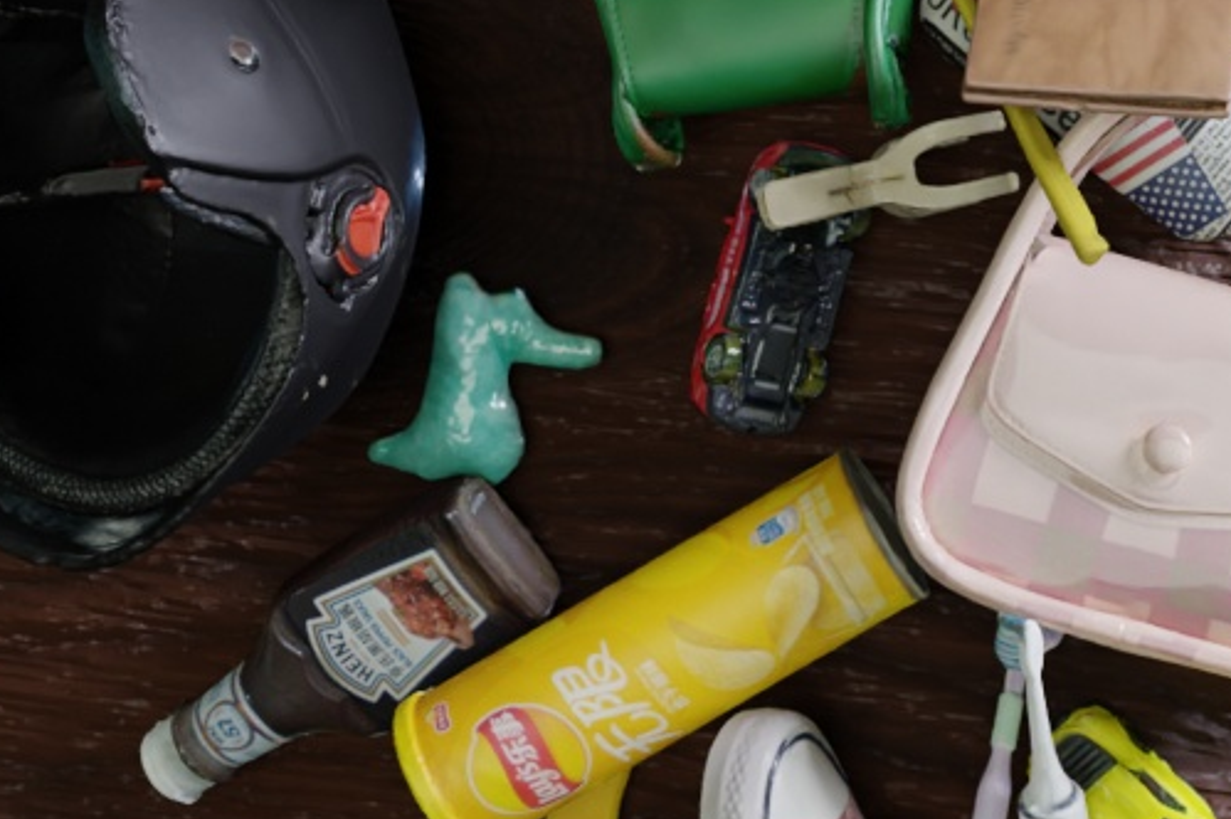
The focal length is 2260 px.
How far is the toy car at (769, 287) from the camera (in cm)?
92.3
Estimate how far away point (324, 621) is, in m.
0.941
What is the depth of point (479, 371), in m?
0.945
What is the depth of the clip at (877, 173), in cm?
88.8
